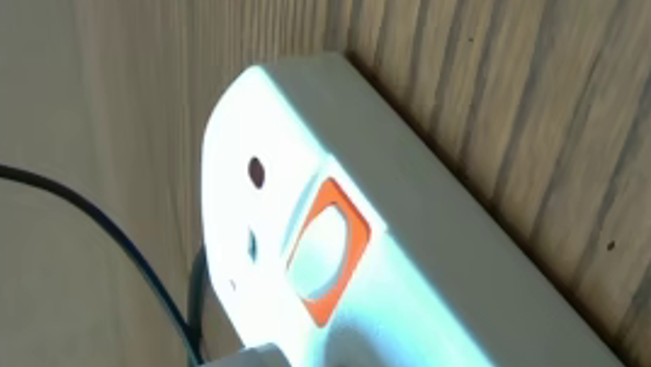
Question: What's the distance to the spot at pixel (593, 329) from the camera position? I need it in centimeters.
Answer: Approx. 10.6 cm.

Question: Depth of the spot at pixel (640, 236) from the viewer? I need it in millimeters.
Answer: Approx. 94 mm.

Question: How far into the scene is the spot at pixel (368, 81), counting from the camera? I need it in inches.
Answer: Approx. 6.0 in.

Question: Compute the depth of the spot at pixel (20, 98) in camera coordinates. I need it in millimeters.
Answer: Approx. 446 mm.

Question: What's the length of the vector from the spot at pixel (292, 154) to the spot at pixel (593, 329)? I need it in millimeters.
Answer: Approx. 59 mm.

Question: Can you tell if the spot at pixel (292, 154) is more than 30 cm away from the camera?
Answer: No.

